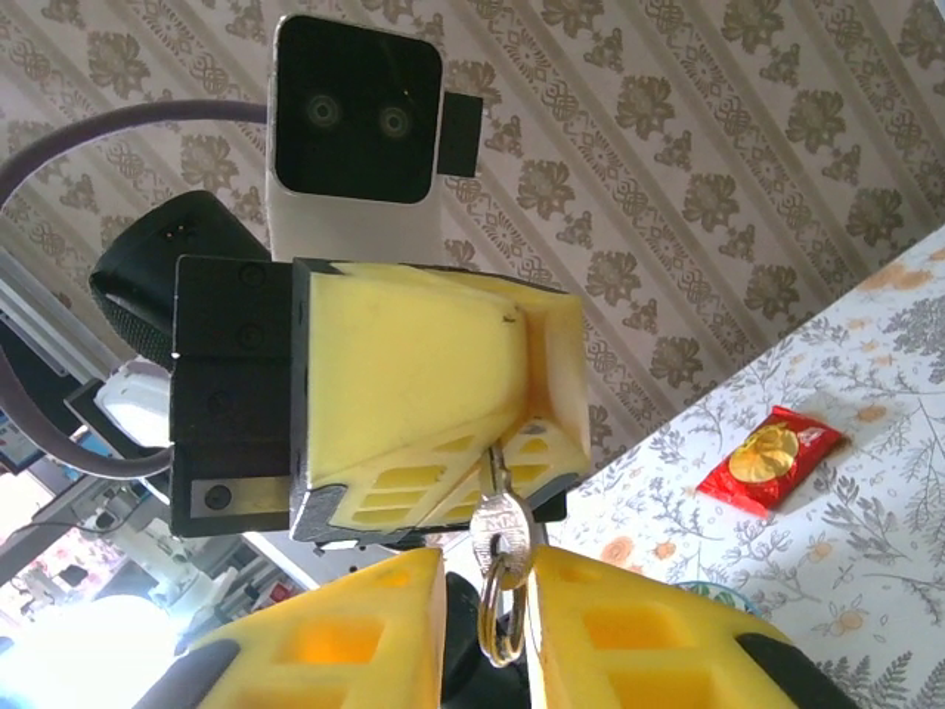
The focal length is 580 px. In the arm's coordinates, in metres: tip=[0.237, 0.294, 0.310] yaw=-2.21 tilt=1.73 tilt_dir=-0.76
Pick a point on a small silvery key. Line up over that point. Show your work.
Small silvery key: pixel (495, 517)
Going straight down, the gripper lands at: (484, 573)
Error right in the image ≈ 0.009 m
Error up in the image ≈ -0.003 m
Image right, in the arm's axes = (cos(yaw), sin(yaw)) = (cos(-2.21), sin(-2.21)) = (-0.597, -0.803)
Image up, in the arm's axes = (-sin(yaw), cos(yaw)) = (0.803, -0.597)
Move = error right × image right + error up × image up = 0.009 × (-0.597, -0.803) + (-0.003) × (0.803, -0.597) = (-0.008, -0.005) m
Target = tip + move = (0.237, 0.294) + (-0.008, -0.005) = (0.229, 0.289) m
Distance to move = √((-0.008)² + (-0.005)²) = 0.009 m
Lined up before moving (within 0.02 m)? 0.009 < 0.02, so yes
